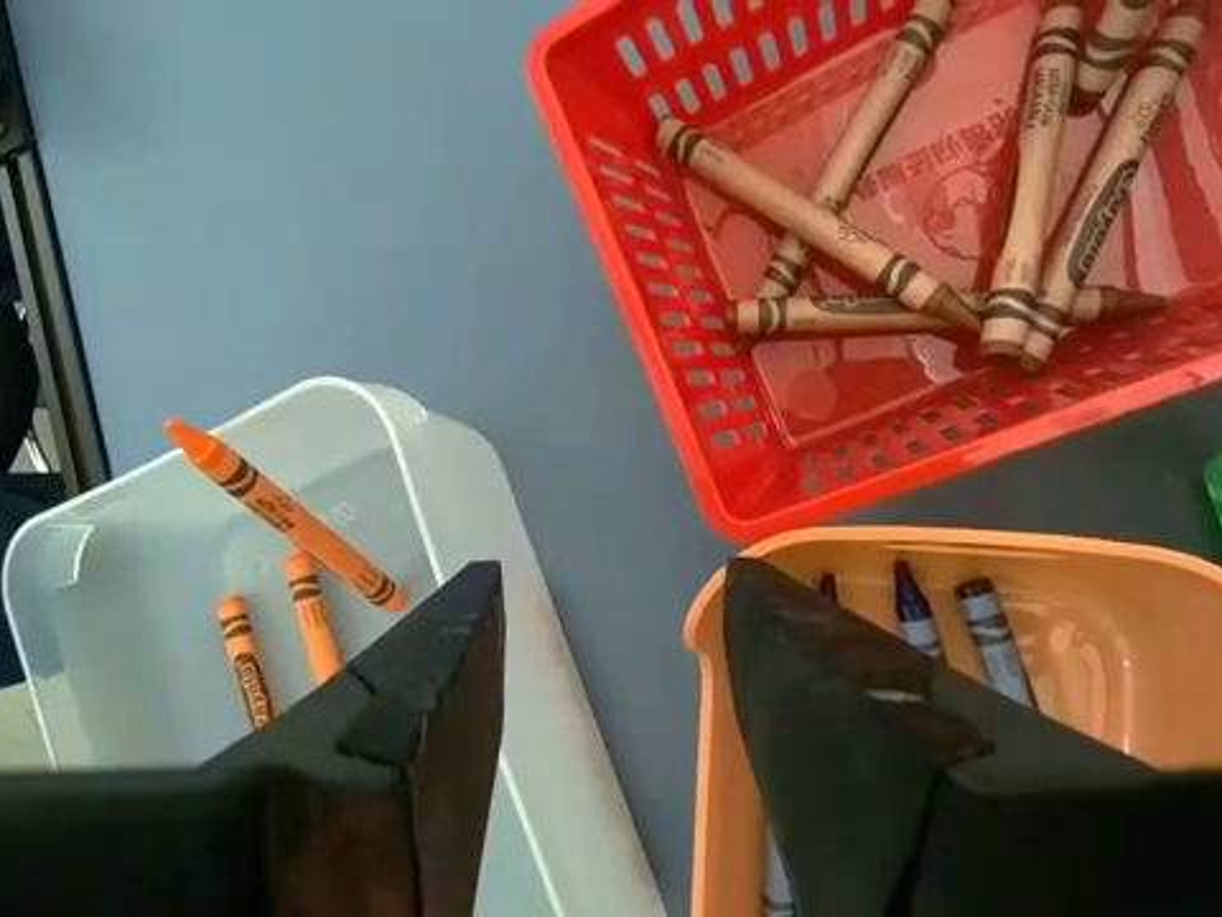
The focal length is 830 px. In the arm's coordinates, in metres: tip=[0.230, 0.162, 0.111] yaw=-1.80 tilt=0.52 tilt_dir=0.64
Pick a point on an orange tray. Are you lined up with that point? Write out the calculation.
Orange tray: pixel (1060, 663)
Going straight down, the gripper lands at: (760, 515)
Gap right in the image ≈ 0.067 m
Gap up in the image ≈ -0.031 m
Image right, in the arm's axes = (cos(yaw), sin(yaw)) = (cos(-1.80), sin(-1.80)) = (-0.227, -0.974)
Image up, in the arm's axes = (-sin(yaw), cos(yaw)) = (0.974, -0.227)
Move = gap right × image right + gap up × image up = 0.067 × (-0.227, -0.974) + (-0.031) × (0.974, -0.227) = (-0.045, -0.058) m
Goal = tip + move = (0.230, 0.162) + (-0.045, -0.058) = (0.185, 0.104) m
Length of the move = √((-0.045)² + (-0.058)²) = 0.073 m
Lined up (within 0.02 m)? 0.073 ≥ 0.02, so no
